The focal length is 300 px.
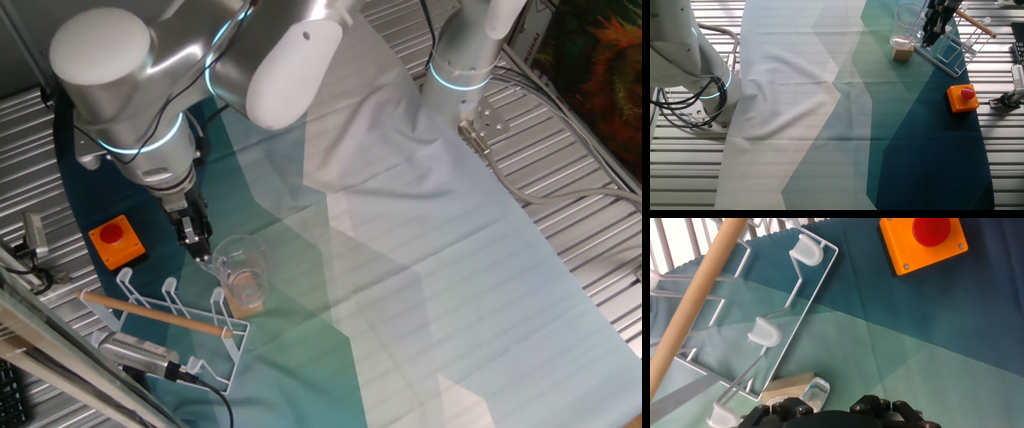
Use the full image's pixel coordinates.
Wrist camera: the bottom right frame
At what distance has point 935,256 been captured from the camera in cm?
33.7

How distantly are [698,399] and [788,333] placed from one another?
0.503ft

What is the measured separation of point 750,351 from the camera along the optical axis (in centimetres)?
40.8

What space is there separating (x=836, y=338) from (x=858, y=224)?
15.5 centimetres

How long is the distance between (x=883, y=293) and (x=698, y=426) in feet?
1.024

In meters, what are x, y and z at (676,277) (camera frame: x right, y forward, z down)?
(-0.142, 0.265, -0.040)

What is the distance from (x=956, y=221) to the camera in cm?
33.3

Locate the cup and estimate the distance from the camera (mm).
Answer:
[812, 393], 272 mm

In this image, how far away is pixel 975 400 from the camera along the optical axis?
0.415 m

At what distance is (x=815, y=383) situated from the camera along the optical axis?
0.281m

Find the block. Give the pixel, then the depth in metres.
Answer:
(787,386), 0.360 metres

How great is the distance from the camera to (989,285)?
0.402 m

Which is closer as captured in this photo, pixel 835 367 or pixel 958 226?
pixel 958 226

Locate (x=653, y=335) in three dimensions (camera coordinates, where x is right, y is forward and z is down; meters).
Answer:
(-0.245, 0.401, 0.017)

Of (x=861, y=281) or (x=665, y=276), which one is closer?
(x=665, y=276)

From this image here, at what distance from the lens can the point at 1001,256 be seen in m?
0.399

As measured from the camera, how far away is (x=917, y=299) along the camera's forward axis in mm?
404

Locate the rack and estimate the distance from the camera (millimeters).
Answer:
[796,314], 404 millimeters

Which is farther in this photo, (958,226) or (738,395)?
(738,395)

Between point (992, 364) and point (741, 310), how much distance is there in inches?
13.74
